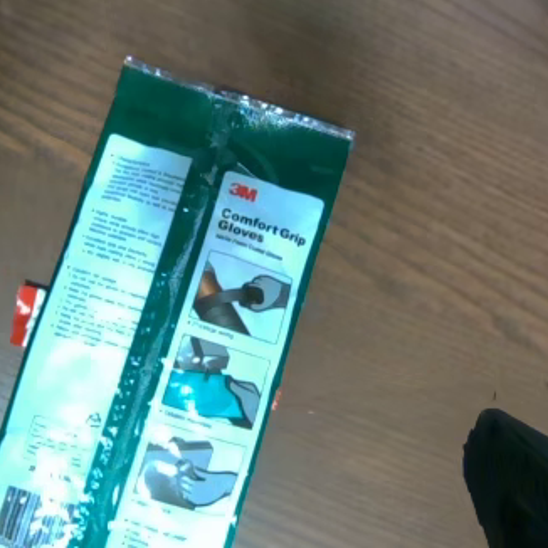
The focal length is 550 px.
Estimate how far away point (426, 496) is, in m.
0.323
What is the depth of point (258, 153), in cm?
31.4
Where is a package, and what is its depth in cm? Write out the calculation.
Pixel: (123, 458)
Endpoints: (45, 302), (279, 375)
Span in the image = sqrt((279 - 45)^2 + (375 - 302)^2) = 245 px
Actual span ≈ 13.3 cm
Depth = focal length * actual span / span in the image = 550 * 13.3 / 245 = 29.9 cm
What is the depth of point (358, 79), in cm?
35.2
